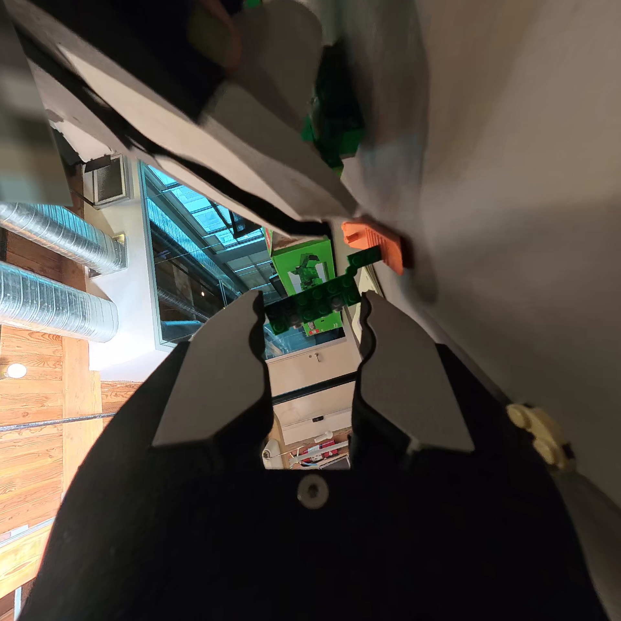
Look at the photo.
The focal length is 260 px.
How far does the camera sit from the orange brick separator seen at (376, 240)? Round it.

The orange brick separator seen at (376, 240) sits about 5 in away.

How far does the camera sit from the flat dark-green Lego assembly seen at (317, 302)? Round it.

The flat dark-green Lego assembly seen at (317, 302) sits about 5 in away.

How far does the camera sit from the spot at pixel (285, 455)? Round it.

The spot at pixel (285, 455) sits about 15 in away.

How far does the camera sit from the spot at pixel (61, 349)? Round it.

The spot at pixel (61, 349) sits about 110 in away.

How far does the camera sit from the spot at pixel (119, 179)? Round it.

The spot at pixel (119, 179) sits about 135 in away.

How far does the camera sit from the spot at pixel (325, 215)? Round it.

The spot at pixel (325, 215) sits about 4 in away.

